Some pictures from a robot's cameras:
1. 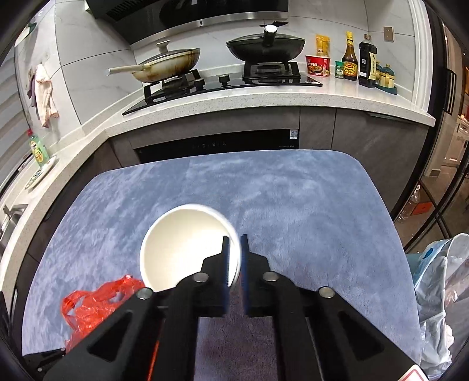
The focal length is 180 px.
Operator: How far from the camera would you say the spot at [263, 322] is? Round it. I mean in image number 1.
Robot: 14cm
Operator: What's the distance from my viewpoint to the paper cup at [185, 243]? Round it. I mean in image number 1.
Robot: 13cm
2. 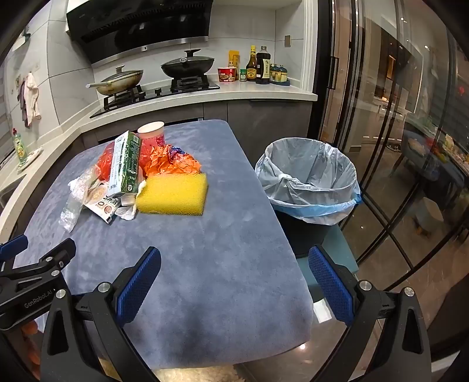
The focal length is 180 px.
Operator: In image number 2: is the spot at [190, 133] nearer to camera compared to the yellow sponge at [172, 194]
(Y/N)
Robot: N
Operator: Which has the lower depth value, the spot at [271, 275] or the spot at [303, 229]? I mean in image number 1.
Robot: The spot at [271, 275]
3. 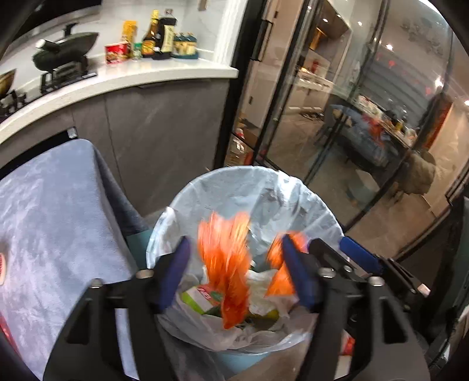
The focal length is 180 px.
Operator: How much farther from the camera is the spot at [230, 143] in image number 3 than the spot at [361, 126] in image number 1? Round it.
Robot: 52cm
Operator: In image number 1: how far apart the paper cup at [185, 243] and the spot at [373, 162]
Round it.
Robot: 73cm
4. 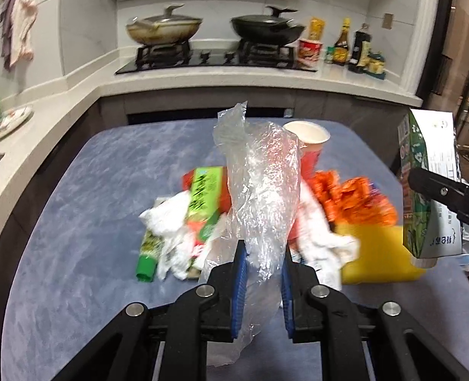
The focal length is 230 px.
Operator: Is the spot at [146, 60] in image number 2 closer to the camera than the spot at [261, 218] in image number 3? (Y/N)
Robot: N
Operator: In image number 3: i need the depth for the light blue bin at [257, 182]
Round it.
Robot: 28cm
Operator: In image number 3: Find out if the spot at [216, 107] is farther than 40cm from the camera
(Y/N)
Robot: Y
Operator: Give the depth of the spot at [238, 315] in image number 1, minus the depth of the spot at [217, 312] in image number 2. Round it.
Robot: -4cm
